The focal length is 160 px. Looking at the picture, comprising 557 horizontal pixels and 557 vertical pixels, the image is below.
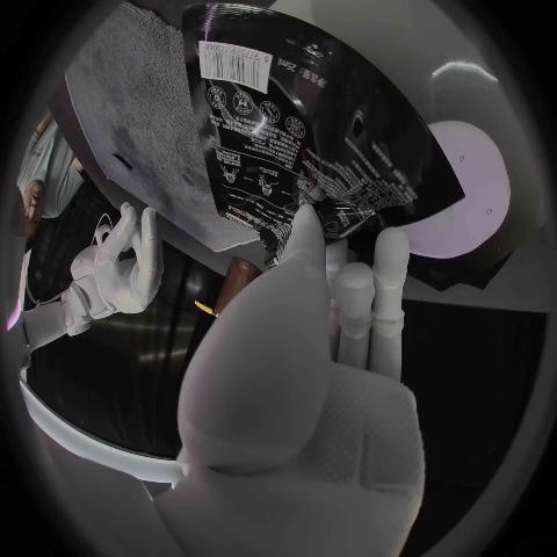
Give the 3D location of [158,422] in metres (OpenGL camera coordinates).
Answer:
(-1.152, -1.092, -0.977)

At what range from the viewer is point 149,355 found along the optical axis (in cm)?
101.8

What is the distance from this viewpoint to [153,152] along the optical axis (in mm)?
107

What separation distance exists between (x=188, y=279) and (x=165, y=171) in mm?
1280

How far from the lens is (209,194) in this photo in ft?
0.490

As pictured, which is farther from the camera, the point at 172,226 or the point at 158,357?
the point at 158,357

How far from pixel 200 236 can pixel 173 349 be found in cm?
132.3

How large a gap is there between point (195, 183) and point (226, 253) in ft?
0.676

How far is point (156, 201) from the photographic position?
0.216 m

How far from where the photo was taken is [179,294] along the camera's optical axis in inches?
46.65

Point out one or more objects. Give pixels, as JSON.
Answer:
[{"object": "packet", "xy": [279, 139]}]

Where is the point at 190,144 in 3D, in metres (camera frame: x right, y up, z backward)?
(-0.070, 0.085, -0.094)

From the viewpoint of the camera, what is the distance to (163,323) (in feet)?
3.642

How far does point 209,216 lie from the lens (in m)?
0.196

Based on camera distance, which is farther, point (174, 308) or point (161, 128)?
point (174, 308)

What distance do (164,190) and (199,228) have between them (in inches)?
3.48

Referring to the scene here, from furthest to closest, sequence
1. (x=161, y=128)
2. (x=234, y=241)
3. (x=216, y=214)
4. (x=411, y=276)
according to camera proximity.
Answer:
1. (x=234, y=241)
2. (x=216, y=214)
3. (x=411, y=276)
4. (x=161, y=128)

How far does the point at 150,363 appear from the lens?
1.018m
